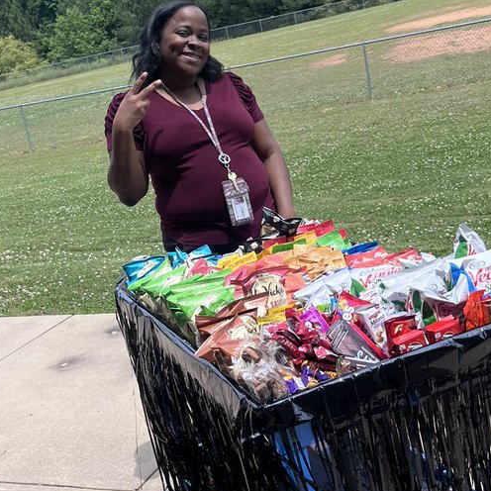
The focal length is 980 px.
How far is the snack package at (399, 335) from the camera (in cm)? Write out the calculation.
Edge pixels: (399, 315), (399, 354)
Real span ≈ 9.9 cm
Apparent span = 354 - 315 = 39 px
Depth = focal length × real span / apparent span = 980 × 9.9 / 39 = 248.8 cm
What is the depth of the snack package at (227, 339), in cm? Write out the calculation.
Edge pixels: (249, 314), (210, 363)
Real span ≈ 17.0 cm
Apparent span = √((249 - 210)² + (363 - 314)²) = 63 px
Depth = focal length × real span / apparent span = 980 × 17.0 / 63 = 264.4 cm
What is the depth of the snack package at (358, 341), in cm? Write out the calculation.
Edge pixels: (334, 322), (376, 362)
Real span ≈ 14.5 cm
Apparent span = √((376 - 334)² + (362 - 322)²) = 58 px
Depth = focal length × real span / apparent span = 980 × 14.5 / 58 = 245.0 cm
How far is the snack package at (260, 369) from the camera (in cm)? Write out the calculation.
Edge pixels: (243, 343), (285, 396)
Real span ≈ 17.3 cm
Apparent span = √((285 - 243)² + (396 - 343)²) = 68 px
Depth = focal length × real span / apparent span = 980 × 17.3 / 68 = 249.3 cm
